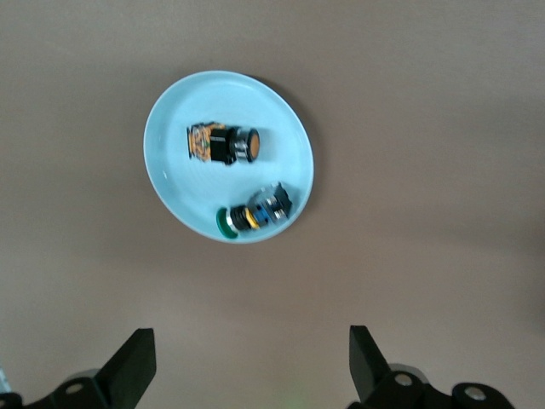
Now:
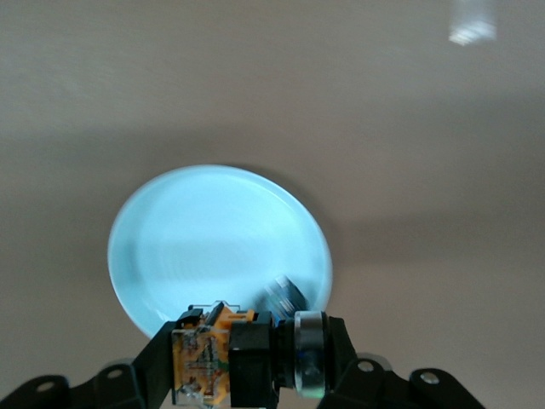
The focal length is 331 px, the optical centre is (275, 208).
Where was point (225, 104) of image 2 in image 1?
[254, 21]
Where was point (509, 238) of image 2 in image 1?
[480, 188]
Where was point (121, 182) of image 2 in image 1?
[163, 77]
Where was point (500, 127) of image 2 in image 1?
[492, 82]
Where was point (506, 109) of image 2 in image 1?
[501, 65]
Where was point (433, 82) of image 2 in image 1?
[437, 28]
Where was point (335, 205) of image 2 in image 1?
[332, 128]
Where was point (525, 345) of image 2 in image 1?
[475, 289]
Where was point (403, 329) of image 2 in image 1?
[371, 250]
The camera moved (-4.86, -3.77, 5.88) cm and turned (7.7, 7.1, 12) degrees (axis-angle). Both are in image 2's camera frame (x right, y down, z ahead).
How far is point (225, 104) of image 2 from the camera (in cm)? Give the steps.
In image 1: (254, 21)
Lens distortion: small
With the camera's turn undone = (254, 21) rotated by (-7.7, -7.1, -12) degrees = (182, 84)
Parallax in x = 182 - 225 = -43 px
Pixels from centre = 182 - 275 = -93 px
Depth = (focal length * move right - pixels from centre * move ahead) / parallax = (331 * (-4.86) - (-93) * 5.88) / (-43) = (-1608.66 - (-546.84)) / (-43) = -1061.82 / (-43) = 24.7 cm
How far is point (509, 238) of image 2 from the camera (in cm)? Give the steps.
In image 1: (480, 188)
Lens distortion: small
With the camera's turn undone = (480, 188) rotated by (-7.7, -7.1, -12) degrees = (423, 197)
Parallax in x = 423 - 509 = -86 px
Pixels from centre = 423 - 275 = 148 px
Depth = (focal length * move right - pixels from centre * move ahead) / parallax = (331 * (-4.86) - 148 * 5.88) / (-86) = (-1608.66 - 870.24) / (-86) = -2478.9 / (-86) = 28.8 cm
